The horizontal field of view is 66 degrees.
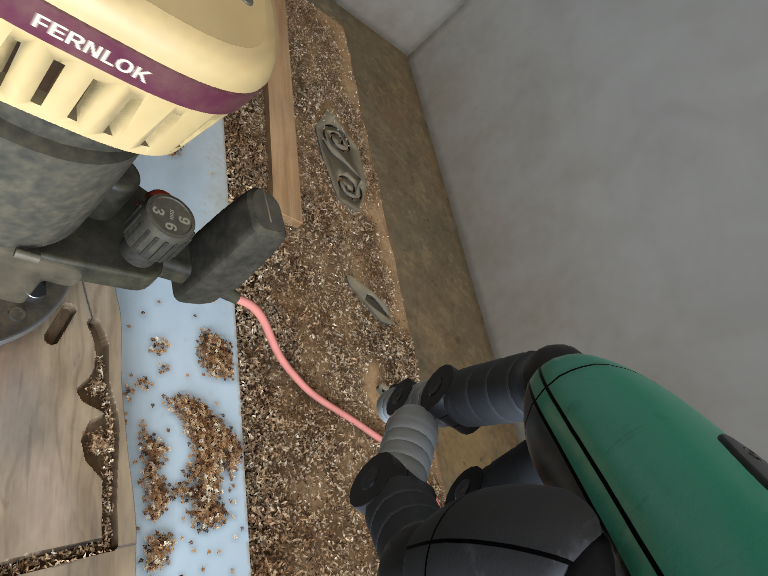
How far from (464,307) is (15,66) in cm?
233.3

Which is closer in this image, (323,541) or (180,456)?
(180,456)

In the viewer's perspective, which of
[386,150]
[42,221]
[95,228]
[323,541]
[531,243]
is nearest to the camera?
[42,221]

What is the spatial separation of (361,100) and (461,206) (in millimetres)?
672

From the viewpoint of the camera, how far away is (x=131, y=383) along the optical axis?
0.459 m

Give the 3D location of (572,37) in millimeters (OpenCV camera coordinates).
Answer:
(822, -1093, 2600)

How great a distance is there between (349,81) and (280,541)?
2.456 feet

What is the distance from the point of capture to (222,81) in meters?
0.252

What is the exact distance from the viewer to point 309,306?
663 millimetres

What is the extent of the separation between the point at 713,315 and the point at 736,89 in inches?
31.29

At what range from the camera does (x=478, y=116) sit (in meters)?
2.886

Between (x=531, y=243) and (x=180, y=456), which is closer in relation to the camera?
(x=180, y=456)

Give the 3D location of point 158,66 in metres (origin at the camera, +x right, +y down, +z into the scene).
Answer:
(-0.089, -0.088, 0.236)

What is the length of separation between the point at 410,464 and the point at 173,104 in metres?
0.186

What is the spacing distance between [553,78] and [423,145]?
0.686 meters

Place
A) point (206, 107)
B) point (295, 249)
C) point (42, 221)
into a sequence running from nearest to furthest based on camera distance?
point (206, 107), point (42, 221), point (295, 249)

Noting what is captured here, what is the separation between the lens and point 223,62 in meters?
0.248

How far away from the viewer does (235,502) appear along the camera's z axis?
0.474m

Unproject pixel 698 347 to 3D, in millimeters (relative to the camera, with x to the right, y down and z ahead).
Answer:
(1022, 193, 1938)

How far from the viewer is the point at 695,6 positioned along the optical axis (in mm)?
2230

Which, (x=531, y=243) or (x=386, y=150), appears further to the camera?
(x=386, y=150)

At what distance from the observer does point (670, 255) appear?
2073 millimetres

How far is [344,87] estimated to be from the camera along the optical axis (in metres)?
0.974
